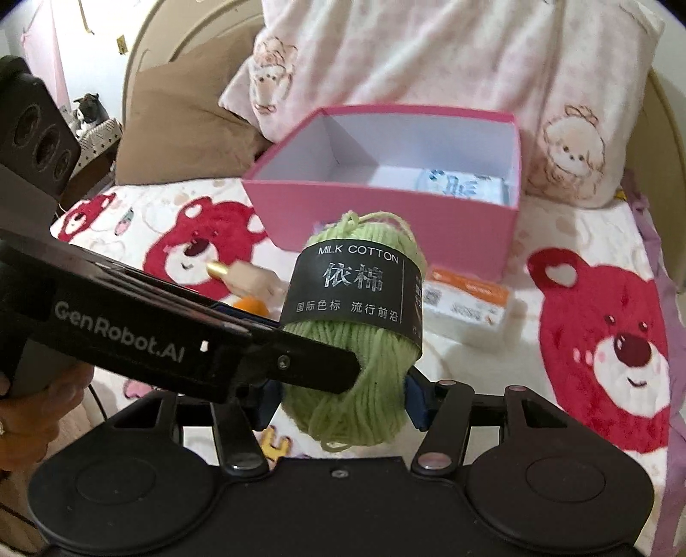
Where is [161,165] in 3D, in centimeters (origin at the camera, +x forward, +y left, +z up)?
(62.0, 42.1, 32.5)

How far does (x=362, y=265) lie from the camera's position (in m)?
0.14

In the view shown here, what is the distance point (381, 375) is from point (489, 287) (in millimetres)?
205

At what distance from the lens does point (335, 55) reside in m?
0.38

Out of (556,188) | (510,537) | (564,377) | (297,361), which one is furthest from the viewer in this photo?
(556,188)

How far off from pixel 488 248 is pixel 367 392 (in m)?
0.21

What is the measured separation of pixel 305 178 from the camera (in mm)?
445

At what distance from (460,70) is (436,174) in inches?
6.41

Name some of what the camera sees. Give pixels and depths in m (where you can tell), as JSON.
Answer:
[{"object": "orange-labelled clear box", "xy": [467, 303]}, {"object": "bear-print blanket", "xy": [600, 343], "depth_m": 0.236}]

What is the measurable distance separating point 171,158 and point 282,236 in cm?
44.2

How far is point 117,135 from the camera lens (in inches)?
44.76

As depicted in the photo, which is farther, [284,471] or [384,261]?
[384,261]

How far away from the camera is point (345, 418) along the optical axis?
12.6cm

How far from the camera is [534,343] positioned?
26.3 cm

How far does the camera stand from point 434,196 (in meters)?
0.25

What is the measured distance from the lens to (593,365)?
0.23 m

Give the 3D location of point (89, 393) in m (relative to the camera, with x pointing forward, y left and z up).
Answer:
(0.310, 0.326, -0.118)

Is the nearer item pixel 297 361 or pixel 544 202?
pixel 297 361
